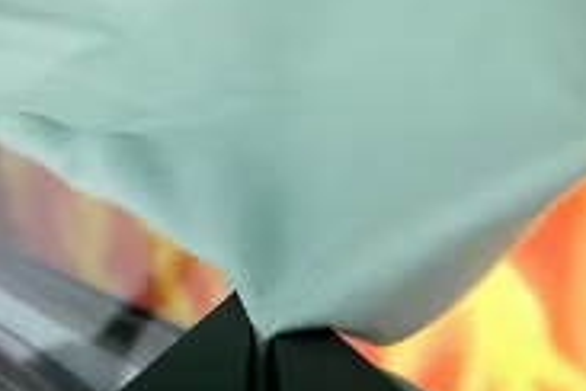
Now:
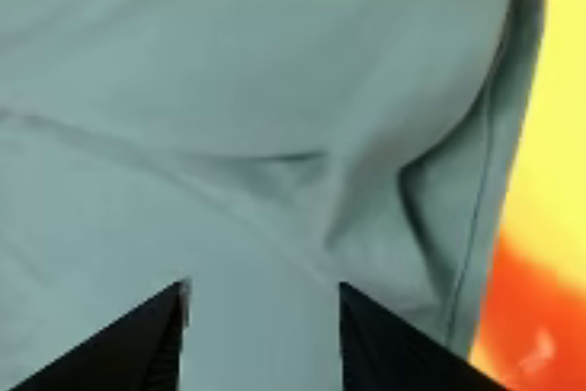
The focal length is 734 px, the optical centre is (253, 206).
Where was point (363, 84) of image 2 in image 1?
out of view
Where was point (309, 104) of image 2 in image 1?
out of view
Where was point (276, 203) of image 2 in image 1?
out of view
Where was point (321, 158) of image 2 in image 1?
out of view
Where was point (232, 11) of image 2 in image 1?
out of view
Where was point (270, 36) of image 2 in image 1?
out of view
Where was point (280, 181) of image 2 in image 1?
out of view
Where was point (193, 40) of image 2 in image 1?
out of view
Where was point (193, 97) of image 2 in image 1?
out of view
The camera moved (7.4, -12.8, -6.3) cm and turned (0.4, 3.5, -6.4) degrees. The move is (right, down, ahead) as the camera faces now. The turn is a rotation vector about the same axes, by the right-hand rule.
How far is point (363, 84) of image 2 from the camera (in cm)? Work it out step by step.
In image 1: out of view, so can't triangulate
Depth by eye ≈ 29.2 cm
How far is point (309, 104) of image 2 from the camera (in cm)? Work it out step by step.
In image 1: out of view, so can't triangulate
Depth by eye ≈ 31.4 cm
